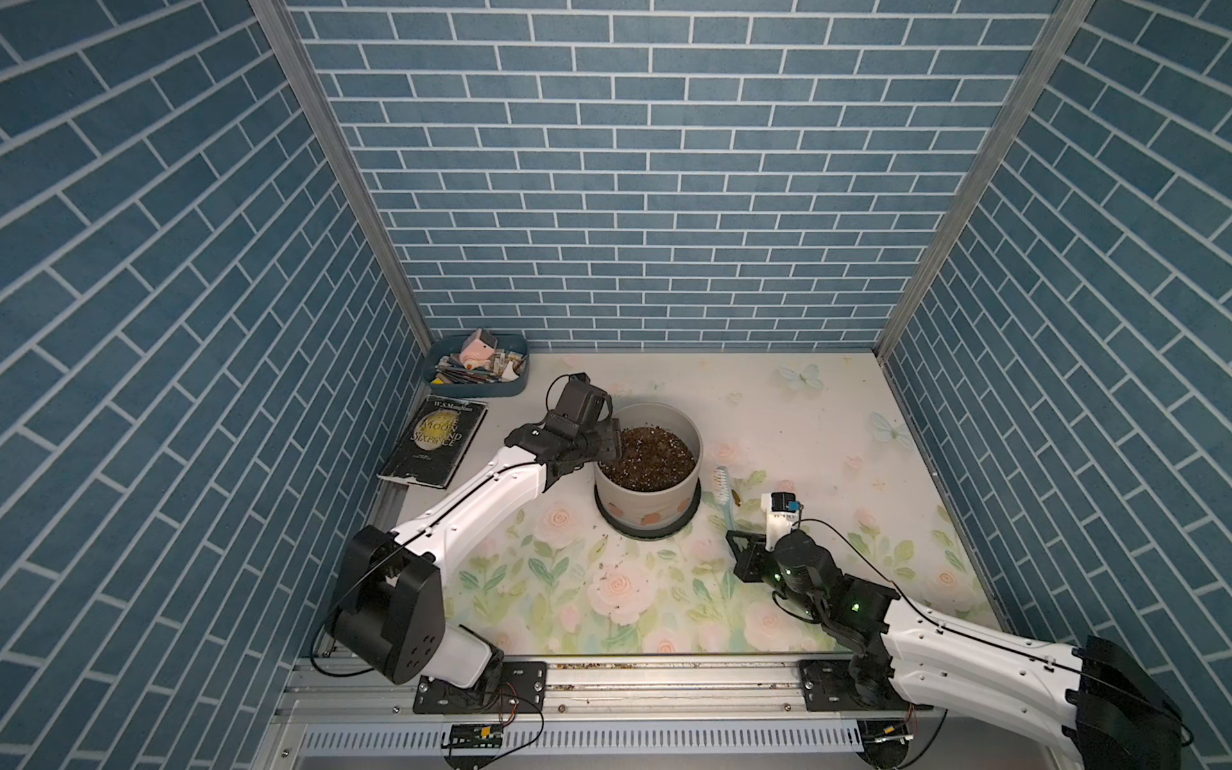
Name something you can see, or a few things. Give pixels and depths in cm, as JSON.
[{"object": "black book gold cover", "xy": [432, 448], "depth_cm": 101.9}, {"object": "teal stationery tray", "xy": [459, 367], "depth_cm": 115.0}]
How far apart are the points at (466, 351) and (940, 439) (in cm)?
110.9
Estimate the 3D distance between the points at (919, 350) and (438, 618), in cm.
113.9
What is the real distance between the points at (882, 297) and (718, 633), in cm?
85.3
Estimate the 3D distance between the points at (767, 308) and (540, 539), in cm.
75.0
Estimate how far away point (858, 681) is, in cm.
66.7
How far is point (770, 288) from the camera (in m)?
1.120
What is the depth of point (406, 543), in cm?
44.7
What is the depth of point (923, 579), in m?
0.871
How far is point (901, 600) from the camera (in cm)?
59.3
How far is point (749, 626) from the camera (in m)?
0.816
